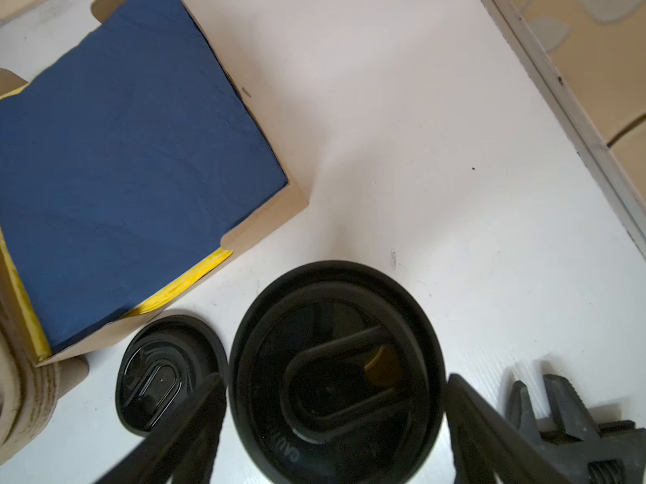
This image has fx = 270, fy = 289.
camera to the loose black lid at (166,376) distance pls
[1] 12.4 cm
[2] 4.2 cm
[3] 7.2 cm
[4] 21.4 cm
[4] 21.4 cm
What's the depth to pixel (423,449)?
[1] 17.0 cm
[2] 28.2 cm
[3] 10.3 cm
[3] 10.3 cm
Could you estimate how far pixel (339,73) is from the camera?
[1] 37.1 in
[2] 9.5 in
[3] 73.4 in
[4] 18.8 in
[2] 9.5 in
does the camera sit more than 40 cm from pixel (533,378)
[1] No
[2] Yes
[1] No
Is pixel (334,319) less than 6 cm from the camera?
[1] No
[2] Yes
[1] No
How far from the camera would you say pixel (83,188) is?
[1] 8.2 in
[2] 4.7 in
[1] 8.2 in
